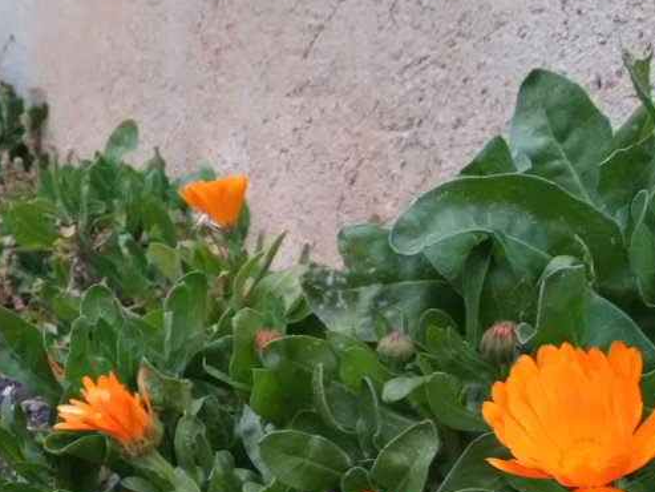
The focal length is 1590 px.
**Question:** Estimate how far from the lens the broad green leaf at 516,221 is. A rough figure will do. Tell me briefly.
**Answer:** The distance between the lens and the broad green leaf at 516,221 is 19 inches.

